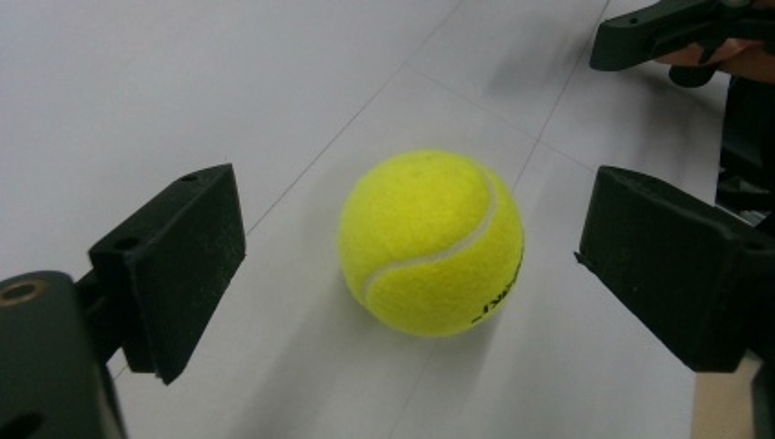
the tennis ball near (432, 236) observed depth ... 0.117 m.
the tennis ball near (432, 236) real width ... 0.061 m.
